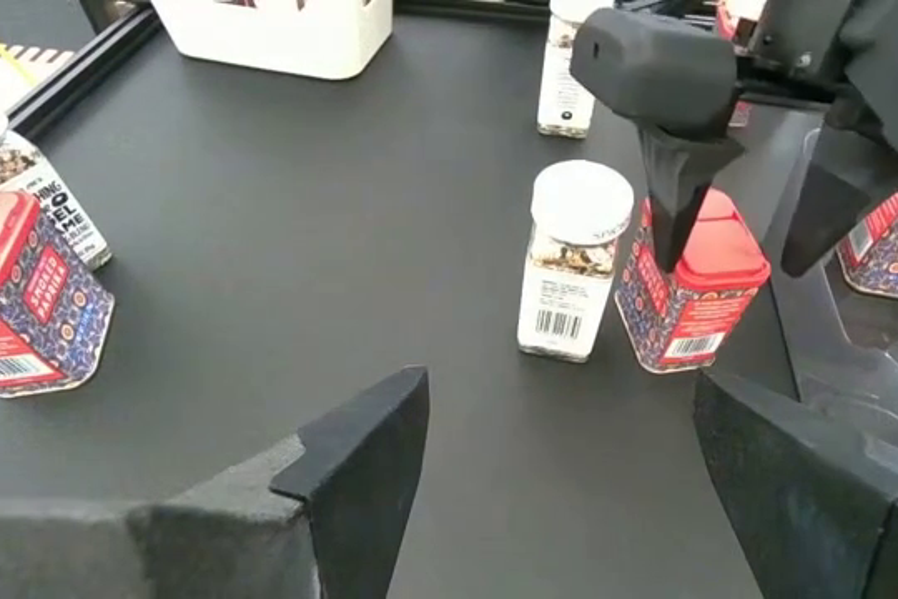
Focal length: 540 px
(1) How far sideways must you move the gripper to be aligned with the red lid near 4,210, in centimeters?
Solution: I'd say 24.4 centimeters left.
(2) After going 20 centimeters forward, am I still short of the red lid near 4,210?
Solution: nope
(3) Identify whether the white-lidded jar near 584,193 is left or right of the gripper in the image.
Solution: For the white-lidded jar near 584,193, it's right.
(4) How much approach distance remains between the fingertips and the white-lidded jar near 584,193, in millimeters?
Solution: 147 millimeters along the approach axis.
